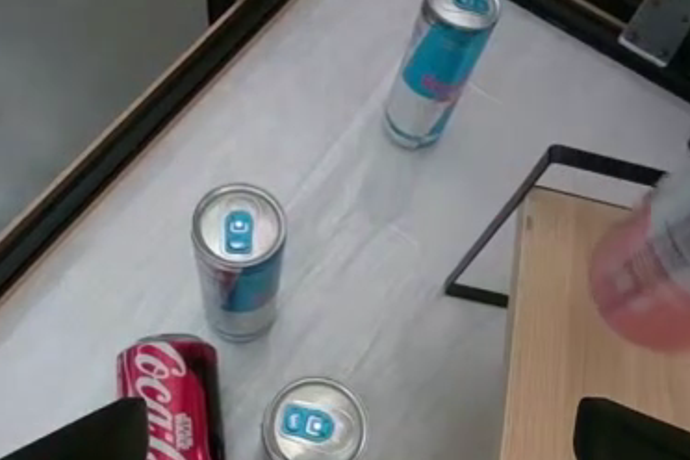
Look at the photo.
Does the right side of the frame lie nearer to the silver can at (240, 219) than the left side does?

no

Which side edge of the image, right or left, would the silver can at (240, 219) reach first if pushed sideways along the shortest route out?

left

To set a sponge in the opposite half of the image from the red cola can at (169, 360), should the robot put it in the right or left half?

right

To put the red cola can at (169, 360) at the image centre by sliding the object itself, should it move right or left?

right

